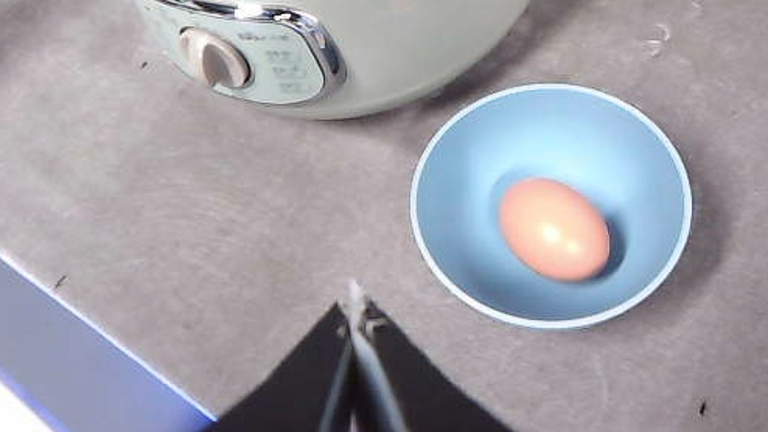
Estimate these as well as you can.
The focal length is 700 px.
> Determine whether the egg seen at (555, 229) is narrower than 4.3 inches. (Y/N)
Y
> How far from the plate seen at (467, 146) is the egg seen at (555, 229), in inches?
2.4 inches
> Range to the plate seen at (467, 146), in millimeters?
352 millimeters
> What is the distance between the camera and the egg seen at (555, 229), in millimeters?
324 millimeters
